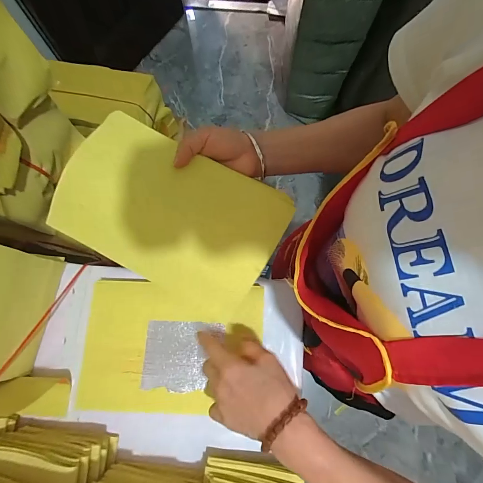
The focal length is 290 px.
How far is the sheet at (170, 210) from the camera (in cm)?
32.6
